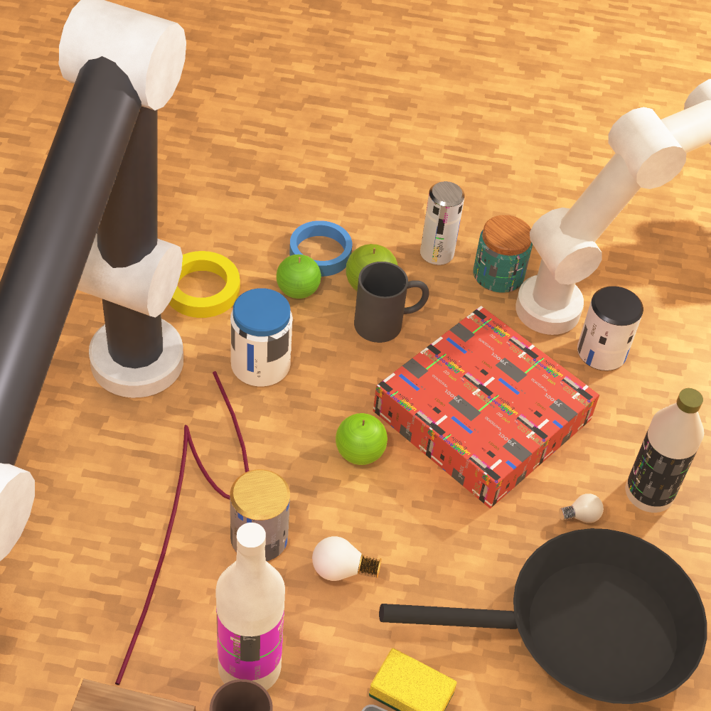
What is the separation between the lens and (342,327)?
1.932m

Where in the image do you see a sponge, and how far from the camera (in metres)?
[411, 685], 1.549 metres

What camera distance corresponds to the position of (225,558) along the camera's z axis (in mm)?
1674

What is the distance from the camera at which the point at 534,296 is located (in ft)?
6.376

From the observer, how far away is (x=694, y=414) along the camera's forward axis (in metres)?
1.631

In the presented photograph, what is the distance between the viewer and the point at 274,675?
5.097 feet

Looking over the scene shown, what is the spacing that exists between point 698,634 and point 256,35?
4.339ft

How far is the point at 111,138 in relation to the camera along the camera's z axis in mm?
1417

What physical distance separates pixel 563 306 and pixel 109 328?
66.1 cm

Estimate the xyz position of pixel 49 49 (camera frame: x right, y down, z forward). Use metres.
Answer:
(-0.535, -0.535, 2.289)

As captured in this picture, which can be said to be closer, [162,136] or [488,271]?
[488,271]

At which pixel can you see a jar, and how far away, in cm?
(503, 254), 193.0 cm

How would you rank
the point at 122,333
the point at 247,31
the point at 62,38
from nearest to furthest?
1. the point at 62,38
2. the point at 122,333
3. the point at 247,31

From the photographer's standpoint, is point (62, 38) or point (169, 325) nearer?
point (62, 38)

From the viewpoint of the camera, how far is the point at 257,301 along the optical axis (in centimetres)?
178.8

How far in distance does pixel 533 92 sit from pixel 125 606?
1.192 metres

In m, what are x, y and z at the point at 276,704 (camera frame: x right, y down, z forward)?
(-0.093, 0.414, 1.555)

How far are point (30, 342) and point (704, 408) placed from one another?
100.3 centimetres

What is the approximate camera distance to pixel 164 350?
1838mm
